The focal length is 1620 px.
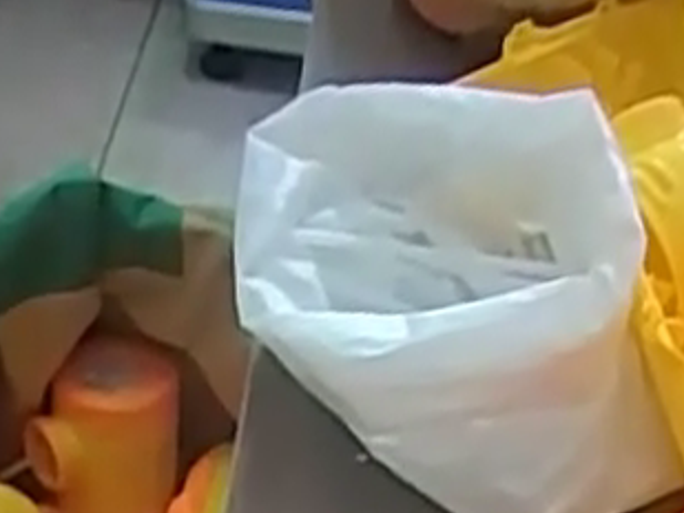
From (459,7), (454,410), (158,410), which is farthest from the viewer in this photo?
(158,410)

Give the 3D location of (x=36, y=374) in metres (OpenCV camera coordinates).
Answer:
(-0.136, 0.053, 0.713)

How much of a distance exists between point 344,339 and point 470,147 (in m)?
0.10

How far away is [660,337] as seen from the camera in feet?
1.38

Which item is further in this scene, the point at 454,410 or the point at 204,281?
the point at 204,281

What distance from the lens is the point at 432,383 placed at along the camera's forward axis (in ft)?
1.31

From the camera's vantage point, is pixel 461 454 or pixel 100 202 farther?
pixel 100 202

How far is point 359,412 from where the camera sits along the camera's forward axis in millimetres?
401

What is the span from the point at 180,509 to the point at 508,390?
0.988ft

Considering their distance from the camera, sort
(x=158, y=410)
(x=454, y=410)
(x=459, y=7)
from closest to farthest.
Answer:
(x=454, y=410), (x=459, y=7), (x=158, y=410)

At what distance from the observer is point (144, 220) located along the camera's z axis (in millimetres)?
671

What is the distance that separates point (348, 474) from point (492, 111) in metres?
0.12

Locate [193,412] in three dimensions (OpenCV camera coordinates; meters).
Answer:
(-0.068, 0.071, 0.737)

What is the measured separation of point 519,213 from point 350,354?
114mm

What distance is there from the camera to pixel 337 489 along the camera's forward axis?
0.42 m

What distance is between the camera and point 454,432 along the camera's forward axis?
0.40 meters

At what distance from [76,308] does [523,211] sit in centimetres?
26.1

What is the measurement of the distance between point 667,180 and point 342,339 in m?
0.12

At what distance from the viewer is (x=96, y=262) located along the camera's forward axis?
669mm

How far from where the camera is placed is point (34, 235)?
65.3 centimetres

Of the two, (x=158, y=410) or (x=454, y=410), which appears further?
(x=158, y=410)

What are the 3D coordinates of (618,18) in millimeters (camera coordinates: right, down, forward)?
(96, -83, 583)

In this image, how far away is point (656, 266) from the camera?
18.21 inches
